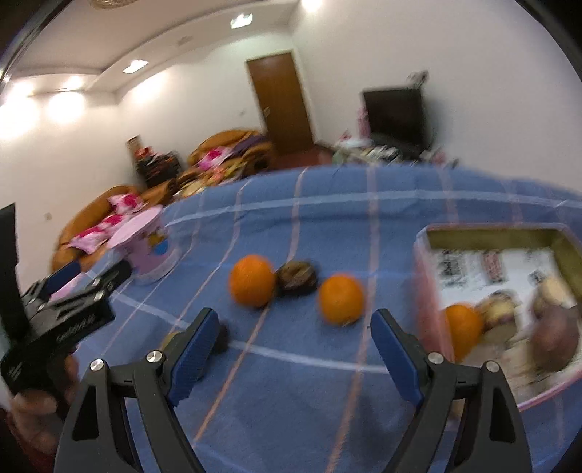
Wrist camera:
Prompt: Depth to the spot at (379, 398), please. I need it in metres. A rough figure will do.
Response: 0.11 m.

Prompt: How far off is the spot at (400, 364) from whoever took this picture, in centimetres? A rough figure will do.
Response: 7 cm.

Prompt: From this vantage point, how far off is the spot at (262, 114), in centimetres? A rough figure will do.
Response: 359 cm.

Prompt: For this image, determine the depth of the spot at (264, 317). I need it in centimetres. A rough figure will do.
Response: 19 cm.

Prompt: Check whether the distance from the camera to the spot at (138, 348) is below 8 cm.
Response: No.

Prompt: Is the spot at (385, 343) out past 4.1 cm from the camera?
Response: Yes.

